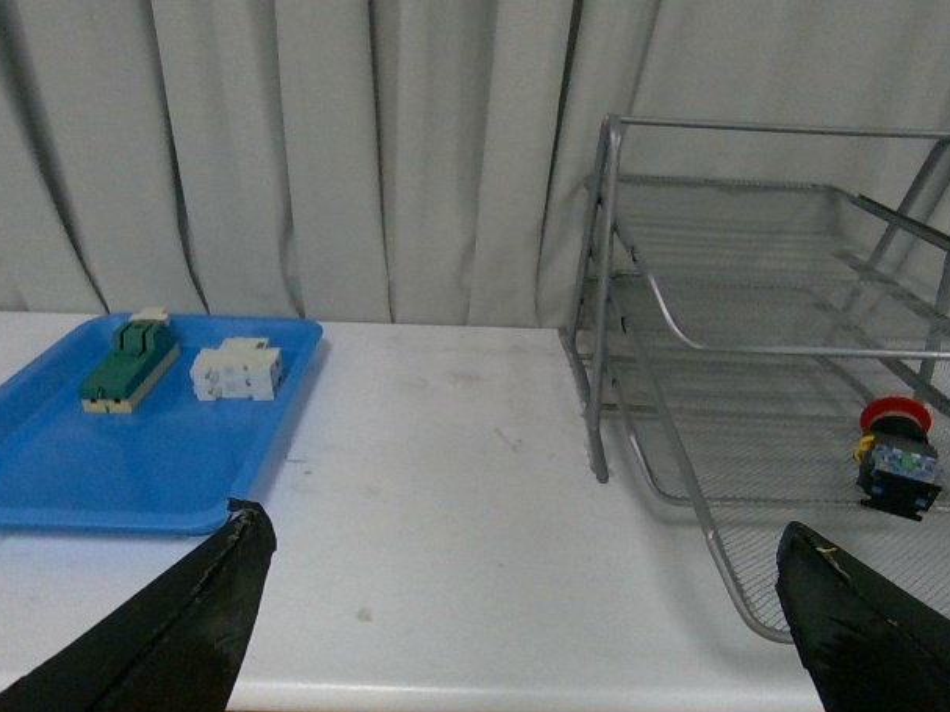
Would you say the button at x=897, y=462 is left or right of the gripper?
(A) right
(B) left
(A) right
How deep is the rack at x=598, y=313 relative to the fingertips, in the gripper's pointing direction?
(A) 6 cm
(B) 21 cm
(C) 40 cm
(D) 11 cm
(C) 40 cm
do i go right to grab the rack at x=598, y=313?
(A) No
(B) Yes
(B) Yes
